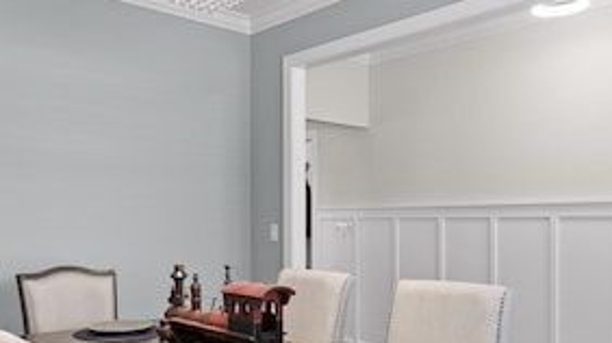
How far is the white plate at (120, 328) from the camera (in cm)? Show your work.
Opposite edges: (85, 329), (157, 327)
Real span ≈ 29.5 cm
Span in the image = √((157 − 85)² + (329 − 327)²) = 72 px
Focal length ≈ 600 px
Distance = focal length × real span ÷ span in the image = 600 × 29.5 ÷ 72 = 245.8 cm
